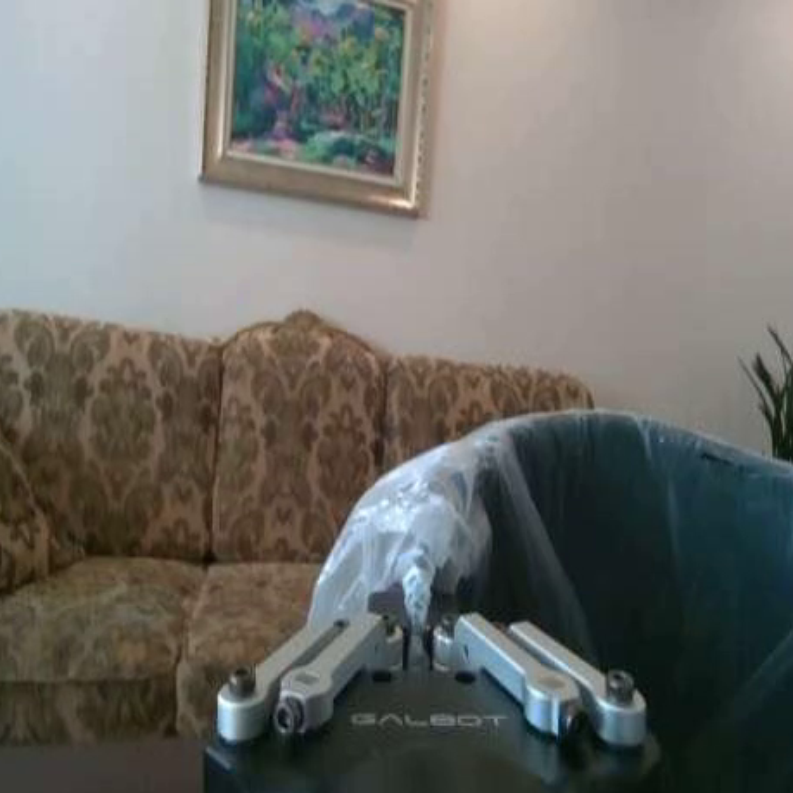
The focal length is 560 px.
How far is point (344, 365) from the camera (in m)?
1.866
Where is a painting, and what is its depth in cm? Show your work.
Location: (315, 82)
Edges: (207, 96), (426, 108)
Size in pixels = √((426 - 207)² + (108 - 96)²) = 219 px
Real size ≈ 80.0 cm
Distance = focal length · real size / size in pixels = 560 · 80.0 / 219 = 204.6 cm
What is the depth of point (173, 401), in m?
1.721
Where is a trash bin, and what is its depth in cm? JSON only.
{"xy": [683, 560], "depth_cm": 27.1}
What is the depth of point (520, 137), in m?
2.235
